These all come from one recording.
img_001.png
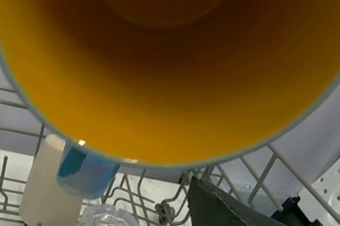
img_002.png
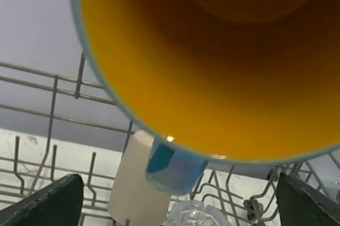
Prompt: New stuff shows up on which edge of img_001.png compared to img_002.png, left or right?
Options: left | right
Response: right

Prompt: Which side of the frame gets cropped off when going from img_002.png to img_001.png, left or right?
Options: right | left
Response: left

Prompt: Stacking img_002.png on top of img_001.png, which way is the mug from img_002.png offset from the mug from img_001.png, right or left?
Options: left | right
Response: right

